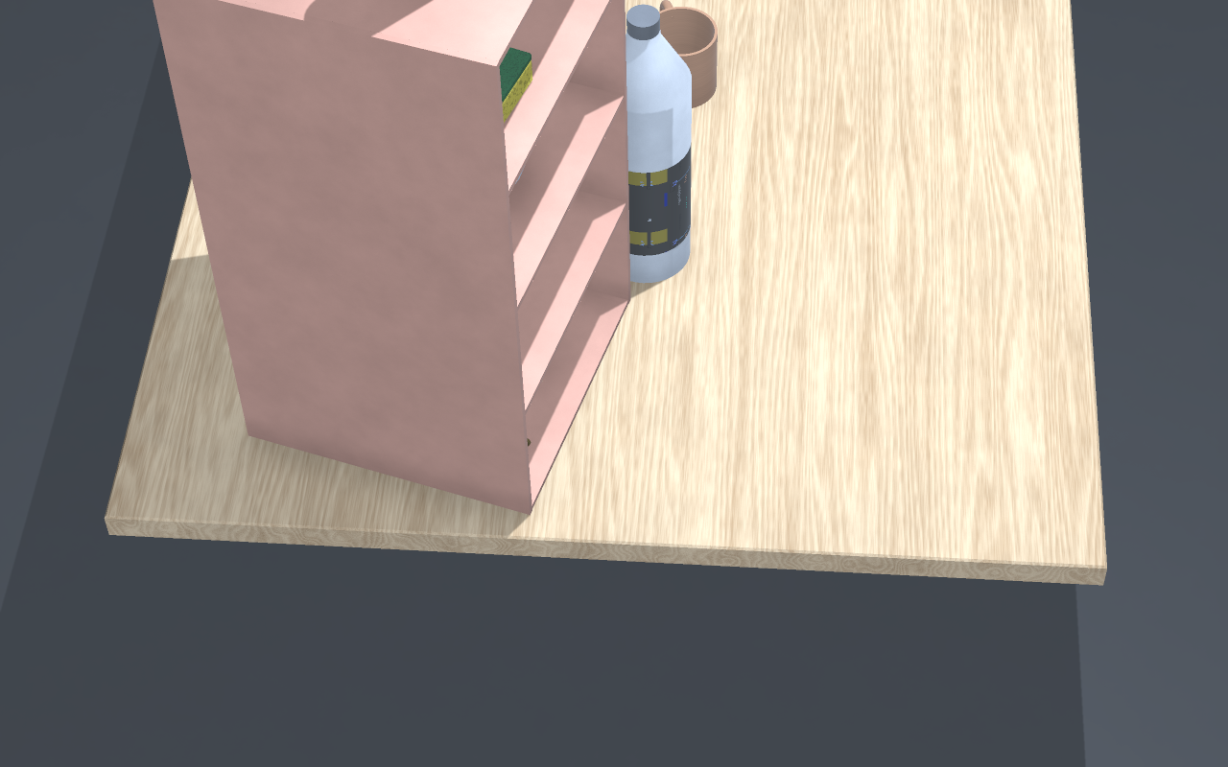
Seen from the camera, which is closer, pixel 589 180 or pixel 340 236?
pixel 340 236

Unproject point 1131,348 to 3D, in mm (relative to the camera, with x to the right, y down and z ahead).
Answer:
(677, -46, 3188)

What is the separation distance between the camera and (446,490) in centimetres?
223.4

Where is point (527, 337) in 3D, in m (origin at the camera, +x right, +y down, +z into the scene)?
(-0.077, -0.041, 2.163)

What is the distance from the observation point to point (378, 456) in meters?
2.231

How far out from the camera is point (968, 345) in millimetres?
2334

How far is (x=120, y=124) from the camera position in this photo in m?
3.485

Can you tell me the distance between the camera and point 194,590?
2.973 metres

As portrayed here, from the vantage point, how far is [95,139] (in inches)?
136.47

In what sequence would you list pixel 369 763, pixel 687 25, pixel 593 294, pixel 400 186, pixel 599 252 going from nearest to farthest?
pixel 400 186
pixel 599 252
pixel 593 294
pixel 687 25
pixel 369 763

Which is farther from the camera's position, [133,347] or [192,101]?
[133,347]

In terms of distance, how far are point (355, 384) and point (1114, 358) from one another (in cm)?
135.0

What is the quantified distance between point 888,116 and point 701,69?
20.2cm

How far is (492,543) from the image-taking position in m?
2.210

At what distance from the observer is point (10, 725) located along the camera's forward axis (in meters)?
2.857

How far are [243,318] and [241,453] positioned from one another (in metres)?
0.178

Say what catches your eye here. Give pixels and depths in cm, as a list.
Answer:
- bottle [657, 150]: 225.1 cm

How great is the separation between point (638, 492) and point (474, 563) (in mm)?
793
